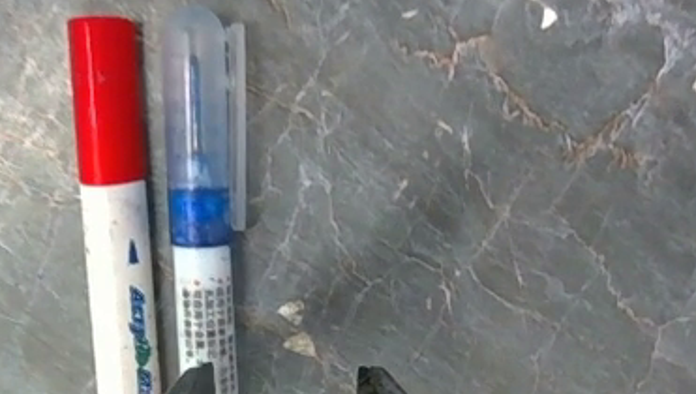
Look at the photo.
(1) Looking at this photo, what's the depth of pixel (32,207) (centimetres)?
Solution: 16.0
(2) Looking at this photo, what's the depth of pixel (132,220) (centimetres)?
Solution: 15.3
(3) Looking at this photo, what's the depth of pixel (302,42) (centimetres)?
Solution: 15.7
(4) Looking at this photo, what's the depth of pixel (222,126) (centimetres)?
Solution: 15.2
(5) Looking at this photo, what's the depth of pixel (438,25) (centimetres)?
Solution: 15.7
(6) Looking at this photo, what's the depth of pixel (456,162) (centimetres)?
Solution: 16.0
